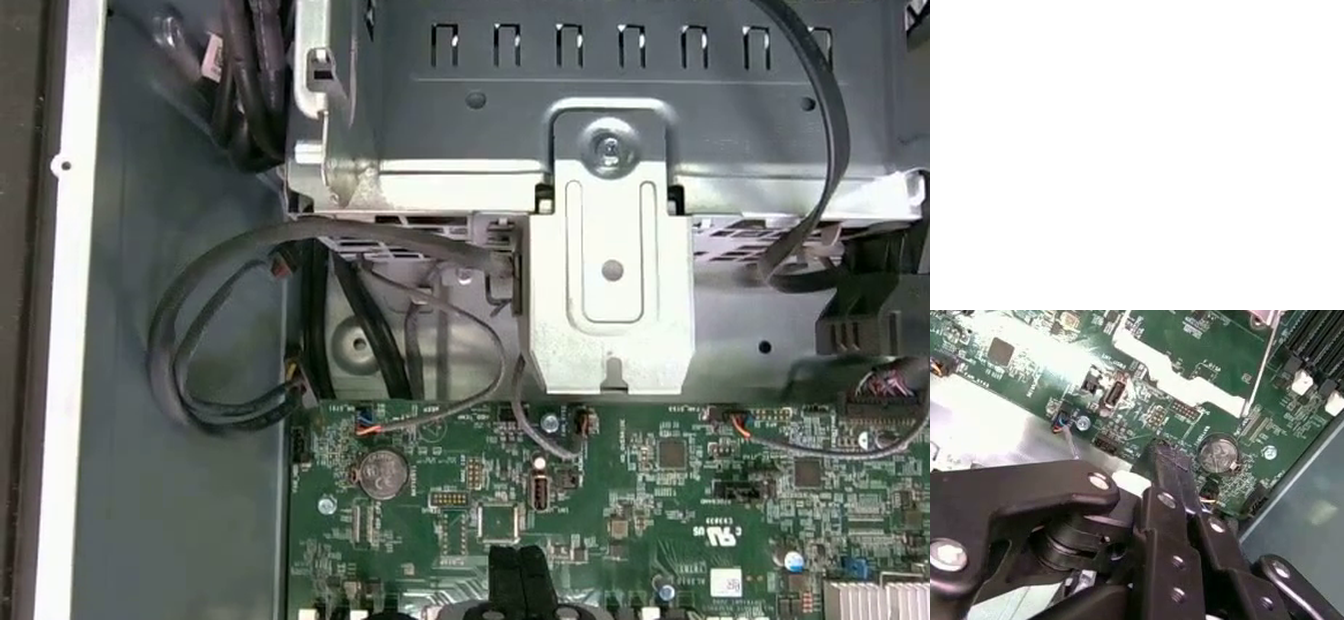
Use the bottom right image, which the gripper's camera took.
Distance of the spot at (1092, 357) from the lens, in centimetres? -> roughly 22.6 cm
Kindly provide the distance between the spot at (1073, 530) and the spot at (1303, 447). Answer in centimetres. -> roughly 17.4 cm
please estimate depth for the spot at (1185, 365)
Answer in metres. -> roughly 0.227 m
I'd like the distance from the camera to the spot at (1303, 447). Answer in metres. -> roughly 0.247 m
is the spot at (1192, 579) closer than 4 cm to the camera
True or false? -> false
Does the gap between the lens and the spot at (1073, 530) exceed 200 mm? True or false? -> false
